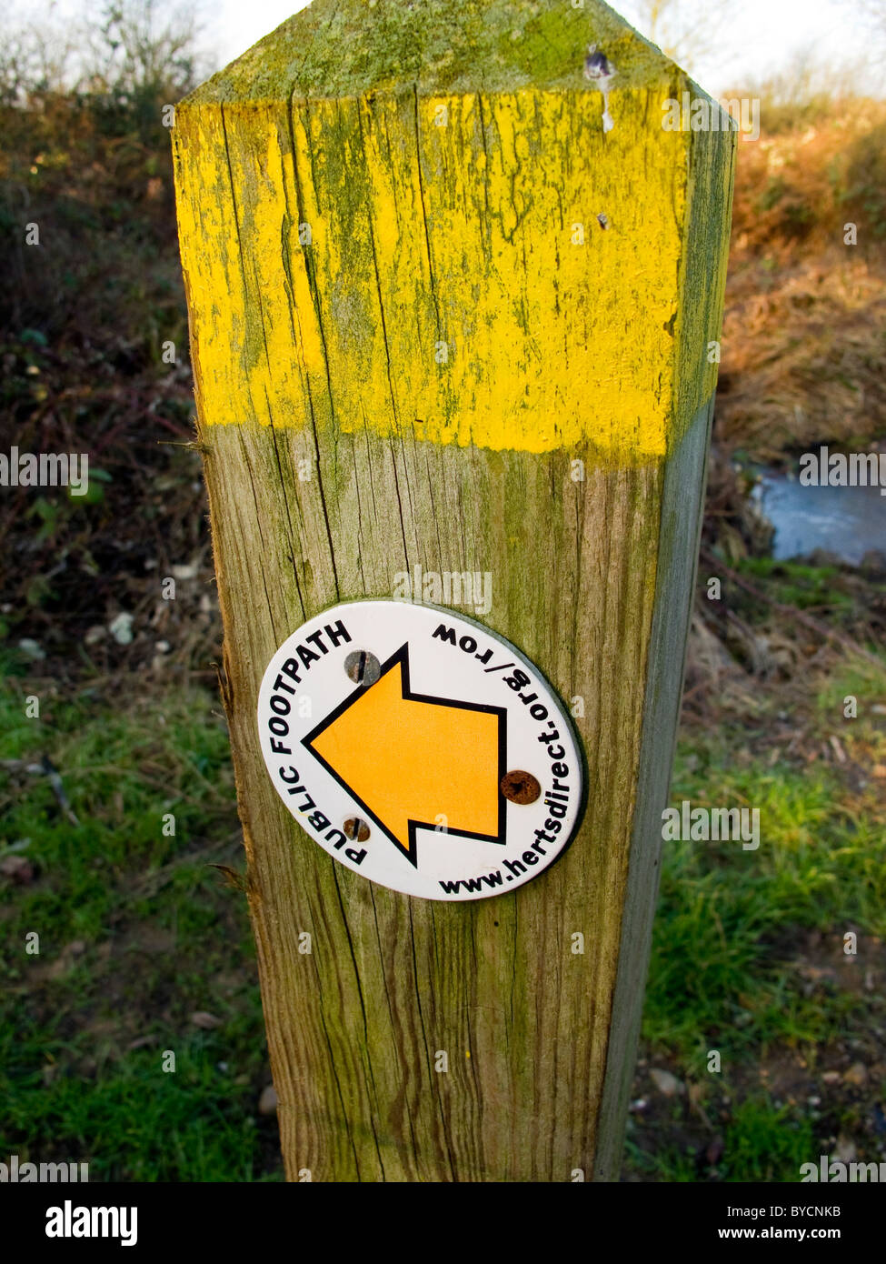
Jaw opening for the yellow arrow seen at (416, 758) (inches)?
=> 1.7
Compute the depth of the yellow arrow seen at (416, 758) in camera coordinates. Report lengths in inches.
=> 10.3
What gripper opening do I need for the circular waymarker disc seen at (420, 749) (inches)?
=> 2.9
